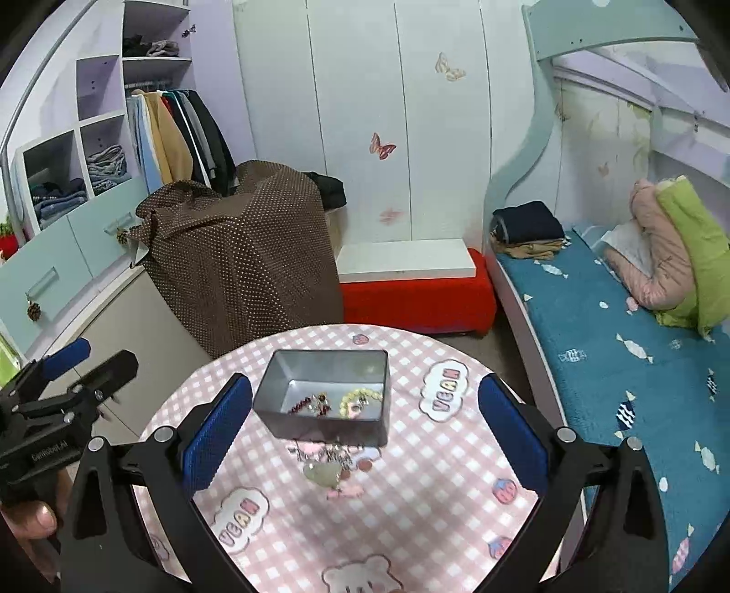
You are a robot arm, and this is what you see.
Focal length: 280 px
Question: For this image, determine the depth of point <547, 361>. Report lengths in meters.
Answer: The camera is 0.672 m from point <547, 361>.

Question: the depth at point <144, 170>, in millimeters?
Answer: 721 mm, roughly.

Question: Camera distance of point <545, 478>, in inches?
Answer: Around 2.0 in.

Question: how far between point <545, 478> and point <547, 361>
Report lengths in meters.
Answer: I'd say 0.795 m.

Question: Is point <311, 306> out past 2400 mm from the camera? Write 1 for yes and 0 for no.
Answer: 0

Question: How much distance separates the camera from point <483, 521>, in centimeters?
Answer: Roughly 19.1 cm.

